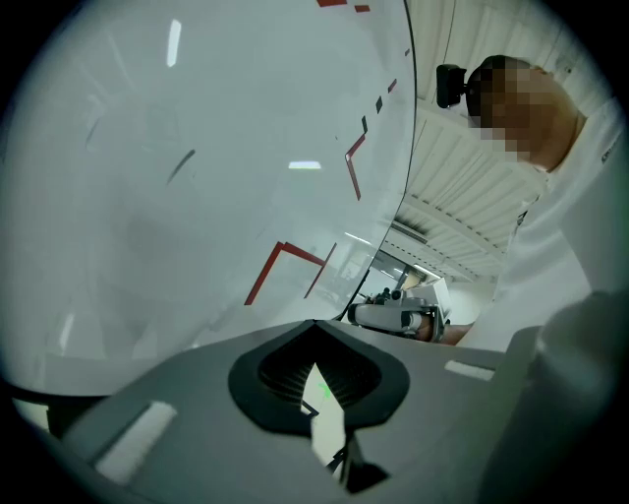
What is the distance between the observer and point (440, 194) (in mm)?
2076

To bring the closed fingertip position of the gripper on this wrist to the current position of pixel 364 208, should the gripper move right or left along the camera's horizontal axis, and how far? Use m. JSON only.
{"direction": "right", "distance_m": 0.105}

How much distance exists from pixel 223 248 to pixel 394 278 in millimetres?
6512

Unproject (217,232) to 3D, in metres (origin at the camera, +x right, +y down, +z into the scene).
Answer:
(-0.071, -0.012, 0.096)

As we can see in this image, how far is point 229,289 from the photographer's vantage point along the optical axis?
0.415ft

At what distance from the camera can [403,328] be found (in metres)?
0.16

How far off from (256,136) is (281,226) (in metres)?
0.09

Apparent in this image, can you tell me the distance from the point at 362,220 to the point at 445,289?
0.23m

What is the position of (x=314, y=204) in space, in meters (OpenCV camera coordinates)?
(-0.002, -0.054, 0.173)

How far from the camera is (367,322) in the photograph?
161mm

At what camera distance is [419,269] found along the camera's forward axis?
527.5 centimetres

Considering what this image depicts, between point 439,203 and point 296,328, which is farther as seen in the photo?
point 439,203

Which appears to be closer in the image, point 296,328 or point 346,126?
point 296,328

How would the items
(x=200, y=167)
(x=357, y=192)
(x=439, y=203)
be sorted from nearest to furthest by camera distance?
(x=200, y=167) < (x=357, y=192) < (x=439, y=203)

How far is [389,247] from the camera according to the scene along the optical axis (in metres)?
5.29

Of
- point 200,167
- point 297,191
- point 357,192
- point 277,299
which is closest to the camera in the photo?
point 200,167

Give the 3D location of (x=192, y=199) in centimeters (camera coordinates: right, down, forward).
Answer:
(-7.5, -3.1, 7.3)

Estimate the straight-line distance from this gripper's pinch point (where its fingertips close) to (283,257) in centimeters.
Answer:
8.9

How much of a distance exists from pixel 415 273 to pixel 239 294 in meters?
6.87

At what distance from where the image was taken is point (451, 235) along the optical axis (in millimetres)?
2745

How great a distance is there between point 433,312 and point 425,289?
0.124 ft

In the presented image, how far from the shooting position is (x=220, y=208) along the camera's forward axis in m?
0.09

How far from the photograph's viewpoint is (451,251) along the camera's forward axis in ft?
11.05

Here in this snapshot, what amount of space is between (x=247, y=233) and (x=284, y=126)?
3.67 inches

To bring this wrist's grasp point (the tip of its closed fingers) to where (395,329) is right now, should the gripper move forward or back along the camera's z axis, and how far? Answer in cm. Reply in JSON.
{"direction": "forward", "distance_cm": 4.9}

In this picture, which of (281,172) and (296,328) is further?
(281,172)

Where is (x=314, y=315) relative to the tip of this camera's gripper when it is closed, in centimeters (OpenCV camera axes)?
(-1.2, 12.9, 27.9)
